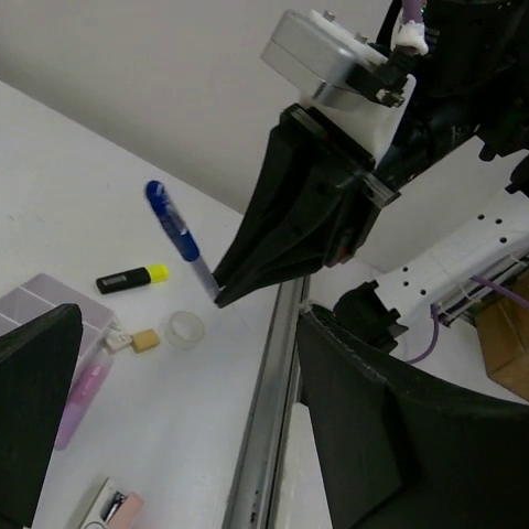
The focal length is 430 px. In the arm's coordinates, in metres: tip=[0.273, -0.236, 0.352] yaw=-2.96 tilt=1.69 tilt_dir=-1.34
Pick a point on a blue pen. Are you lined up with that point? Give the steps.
Blue pen: pixel (168, 215)
Spot straight below the gripper: below the picture
Offset right in the picture ≈ -0.010 m
Offset up in the picture ≈ 0.057 m
Picture right, in the arm's axes = (cos(yaw), sin(yaw)) = (cos(-2.96), sin(-2.96)) = (-0.984, -0.181)
Picture up, in the arm's axes = (-sin(yaw), cos(yaw)) = (0.181, -0.984)
Move = offset right × picture right + offset up × picture up = -0.010 × (-0.984, -0.181) + 0.057 × (0.181, -0.984) = (0.020, -0.054) m
New position = tip + move = (0.273, -0.236) + (0.020, -0.054) = (0.293, -0.290) m
Distance to move = √(0.020² + (-0.054)²) = 0.058 m
Lined up (within 0.02 m)? 0.058 ≥ 0.02, so no
